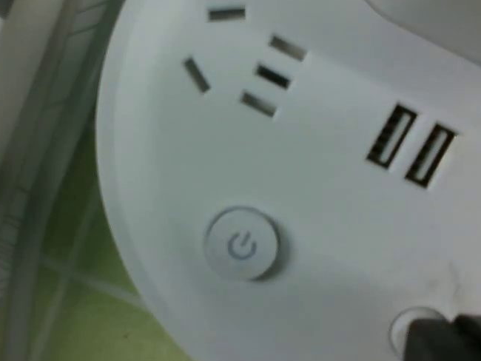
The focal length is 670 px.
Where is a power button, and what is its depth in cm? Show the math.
Position in the image: (240, 237)
Opposite edges: (205, 244), (277, 244)
Span in the image = 277 - 205 = 72 px
True span ≈ 1.6 cm
Depth = focal length * true span / span in the image = 670 * 1.6 / 72 = 14.9 cm
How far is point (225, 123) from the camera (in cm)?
14.6
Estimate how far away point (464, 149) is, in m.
0.14
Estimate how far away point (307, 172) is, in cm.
14.5
